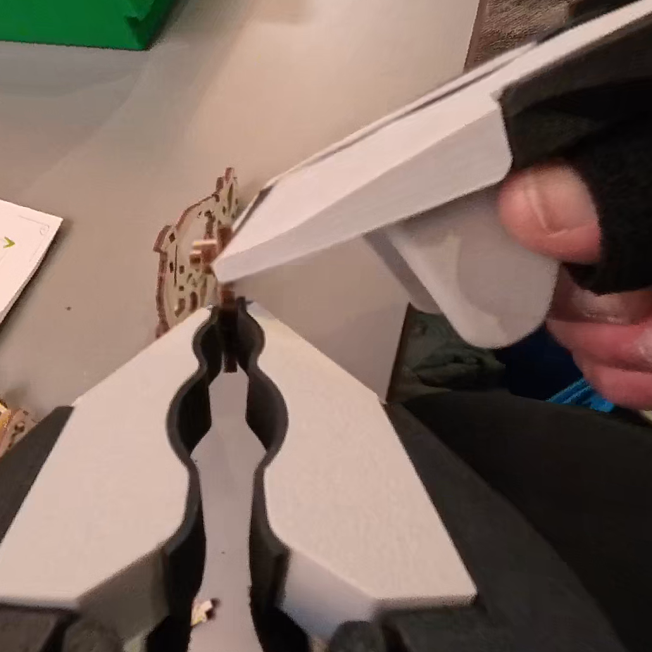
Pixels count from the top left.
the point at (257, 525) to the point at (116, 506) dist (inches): 0.8
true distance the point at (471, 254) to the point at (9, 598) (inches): 4.3
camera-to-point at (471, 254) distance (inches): 4.8
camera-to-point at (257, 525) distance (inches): 2.8
